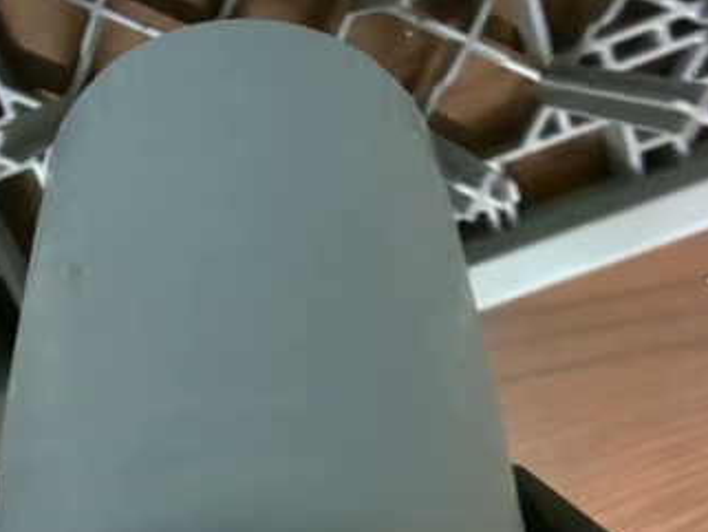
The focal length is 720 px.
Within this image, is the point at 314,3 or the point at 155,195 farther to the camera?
the point at 314,3

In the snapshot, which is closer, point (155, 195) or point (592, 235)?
point (155, 195)

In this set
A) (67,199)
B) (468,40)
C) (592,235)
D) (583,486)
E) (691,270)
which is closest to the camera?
(67,199)

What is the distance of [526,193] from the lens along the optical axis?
0.279 m

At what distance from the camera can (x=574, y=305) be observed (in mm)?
301

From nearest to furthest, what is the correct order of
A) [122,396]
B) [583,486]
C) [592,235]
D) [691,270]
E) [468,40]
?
[122,396] < [468,40] < [592,235] < [691,270] < [583,486]

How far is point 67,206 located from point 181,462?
0.041 meters

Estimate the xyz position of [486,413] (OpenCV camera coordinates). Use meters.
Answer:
(0.015, 0.017, 0.086)

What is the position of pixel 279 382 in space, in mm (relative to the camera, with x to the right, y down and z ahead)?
(-7, 11, 69)

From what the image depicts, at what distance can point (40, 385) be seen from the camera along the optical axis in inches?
2.90

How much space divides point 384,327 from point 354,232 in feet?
0.039

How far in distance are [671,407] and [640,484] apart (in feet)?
0.127

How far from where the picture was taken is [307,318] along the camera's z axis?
0.074 meters

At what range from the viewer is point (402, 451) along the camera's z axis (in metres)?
0.071

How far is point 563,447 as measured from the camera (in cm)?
32.4

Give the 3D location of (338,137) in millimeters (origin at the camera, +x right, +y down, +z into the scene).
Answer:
(-2, -16, 91)

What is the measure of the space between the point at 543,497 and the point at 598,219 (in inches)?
7.24

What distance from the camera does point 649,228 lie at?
0.260m

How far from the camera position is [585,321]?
0.305 meters

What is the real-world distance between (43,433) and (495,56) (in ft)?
0.675

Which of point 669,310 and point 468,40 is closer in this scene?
point 468,40

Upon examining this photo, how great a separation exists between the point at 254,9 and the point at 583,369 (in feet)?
0.636

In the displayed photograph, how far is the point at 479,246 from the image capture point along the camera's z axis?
261 mm
